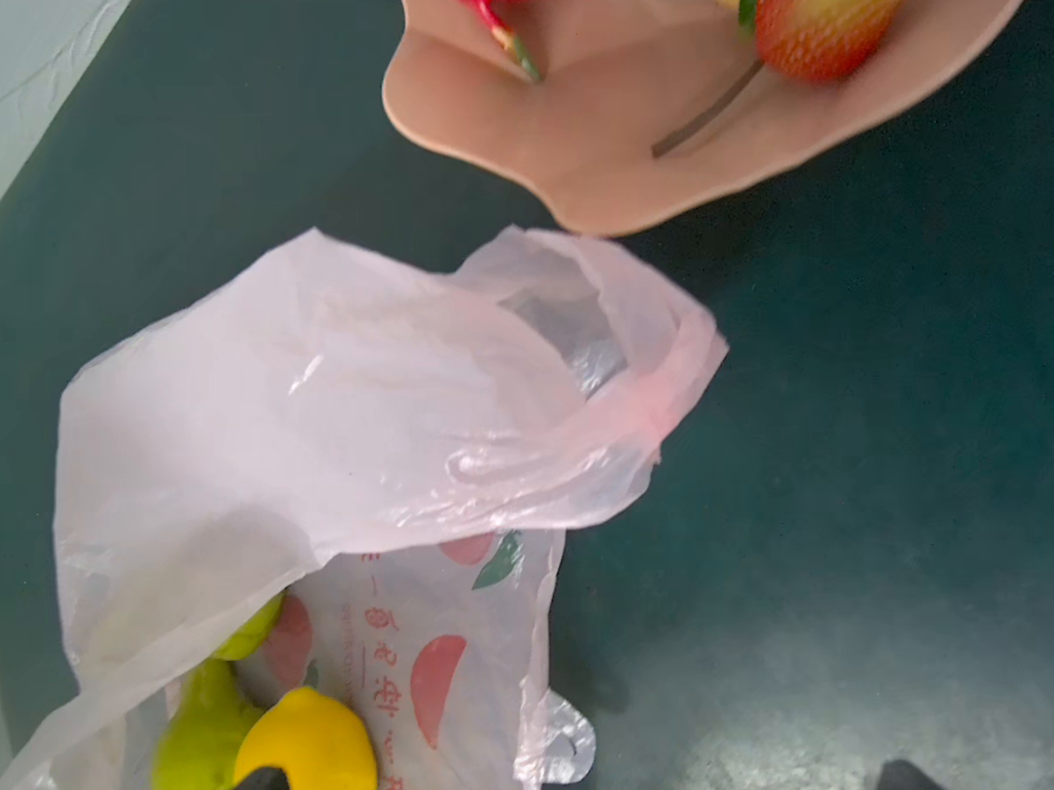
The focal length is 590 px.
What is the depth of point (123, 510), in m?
0.28
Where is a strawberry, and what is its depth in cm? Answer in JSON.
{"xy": [825, 9], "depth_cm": 15.5}
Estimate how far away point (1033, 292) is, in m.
0.19
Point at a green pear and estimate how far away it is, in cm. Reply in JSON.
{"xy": [197, 755], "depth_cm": 34.3}
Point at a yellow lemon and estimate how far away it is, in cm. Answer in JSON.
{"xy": [315, 773], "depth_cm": 31.1}
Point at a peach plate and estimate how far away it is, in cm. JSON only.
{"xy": [622, 146], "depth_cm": 21.3}
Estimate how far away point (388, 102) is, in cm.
21.6
